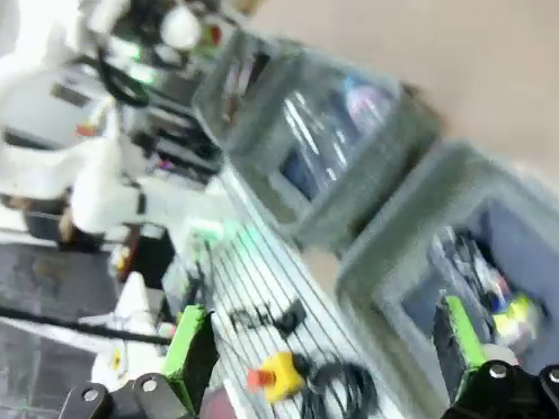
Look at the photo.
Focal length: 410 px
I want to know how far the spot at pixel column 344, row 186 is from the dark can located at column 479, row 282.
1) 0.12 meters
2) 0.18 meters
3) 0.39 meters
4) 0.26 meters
2) 0.18 meters
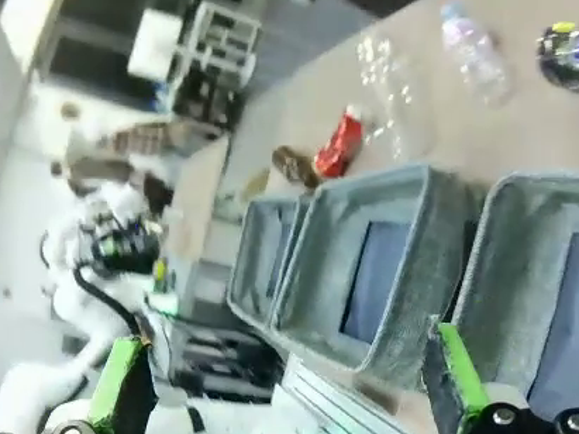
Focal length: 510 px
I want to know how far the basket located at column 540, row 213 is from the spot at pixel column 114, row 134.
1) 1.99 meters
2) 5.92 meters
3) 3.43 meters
2) 5.92 meters
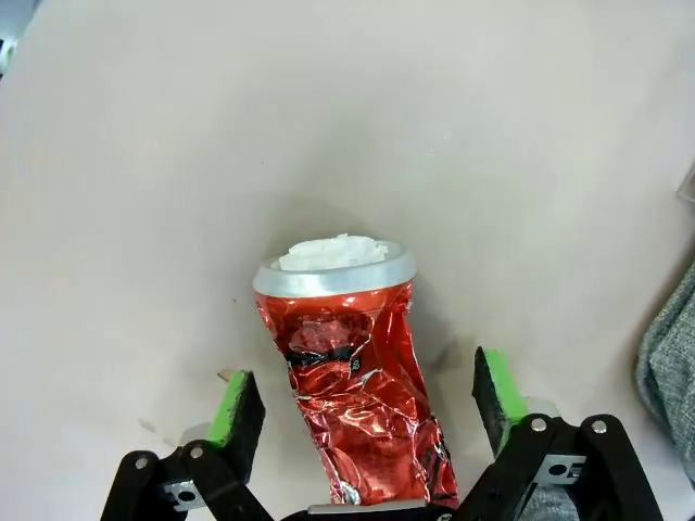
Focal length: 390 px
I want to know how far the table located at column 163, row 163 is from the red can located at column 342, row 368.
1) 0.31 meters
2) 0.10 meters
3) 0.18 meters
2) 0.10 meters
